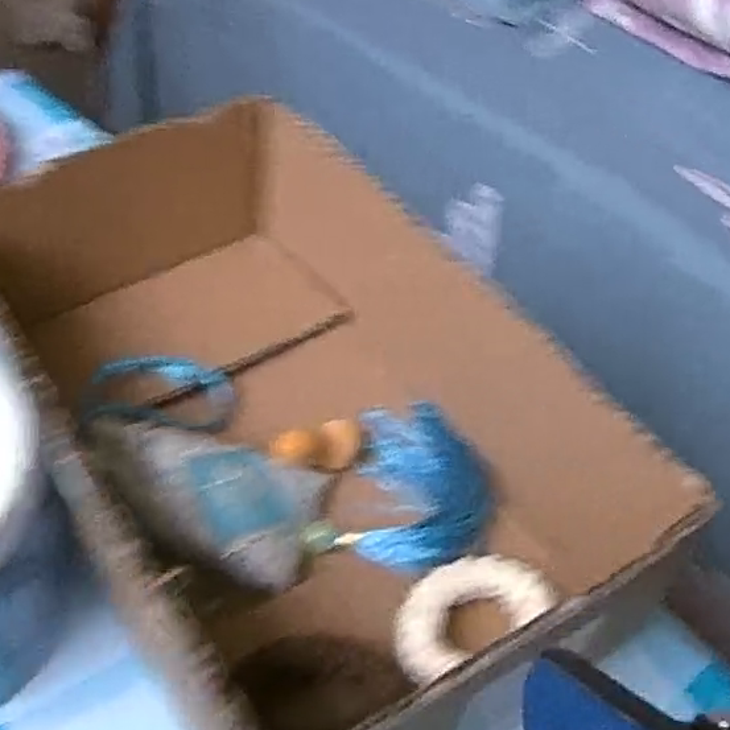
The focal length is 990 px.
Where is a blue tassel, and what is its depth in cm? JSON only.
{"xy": [416, 460], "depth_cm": 32.4}
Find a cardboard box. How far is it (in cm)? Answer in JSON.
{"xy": [226, 239], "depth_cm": 40.2}
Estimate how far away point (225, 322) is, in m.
0.375
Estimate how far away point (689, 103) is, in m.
0.738
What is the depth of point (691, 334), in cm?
62.4
